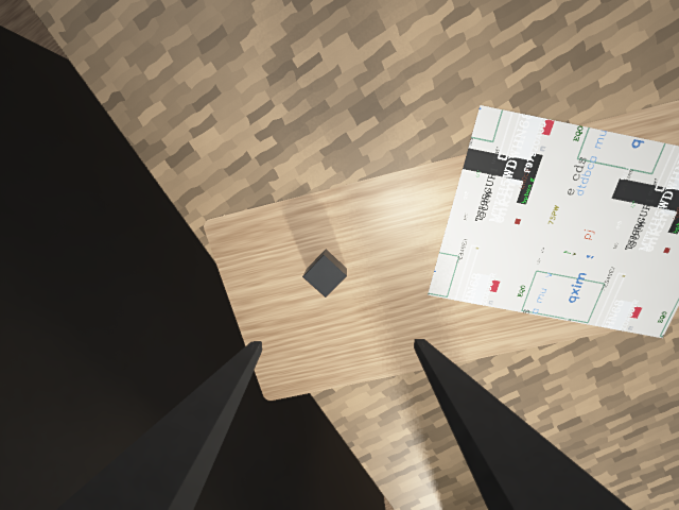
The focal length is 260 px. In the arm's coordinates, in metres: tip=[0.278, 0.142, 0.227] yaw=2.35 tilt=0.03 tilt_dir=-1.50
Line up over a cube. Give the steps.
Cube: at (325, 273)
Spot straight below the gripper: (340, 275)
Offset right in the picture ≈ -0.016 m
Offset up in the picture ≈ 0.003 m
Picture right, in the arm's axes = (cos(yaw), sin(yaw)) = (cos(2.35), sin(2.35)) = (-0.703, 0.711)
Picture up, in the arm's axes = (-sin(yaw), cos(yaw)) = (-0.711, -0.703)
Move = offset right × picture right + offset up × picture up = -0.016 × (-0.703, 0.711) + 0.003 × (-0.711, -0.703) = (0.009, -0.013) m
Target = tip + move = (0.278, 0.142) + (0.009, -0.013) = (0.287, 0.129) m
Distance to move = √(0.009² + (-0.013)²) = 0.016 m
Lined up already (within 0.02 m)? 0.016 < 0.02, so yes
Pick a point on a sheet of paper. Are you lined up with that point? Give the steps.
Sheet of paper: at (564, 224)
Spot straight below the gripper: (340, 275)
Offset right in the picture ≈ 0.252 m
Offset up in the picture ≈ 0.049 m
Picture right, in the arm's axes = (cos(yaw), sin(yaw)) = (cos(2.35), sin(2.35)) = (-0.703, 0.711)
Picture up, in the arm's axes = (-sin(yaw), cos(yaw)) = (-0.711, -0.703)
Move = offset right × picture right + offset up × picture up = 0.252 × (-0.703, 0.711) + 0.049 × (-0.711, -0.703) = (-0.212, 0.145) m
Target = tip + move = (0.278, 0.142) + (-0.212, 0.145) = (0.066, 0.287) m
Distance to move = √((-0.212)² + 0.145²) = 0.257 m
Lined up (within 0.02 m)? 0.257 ≥ 0.02, so no
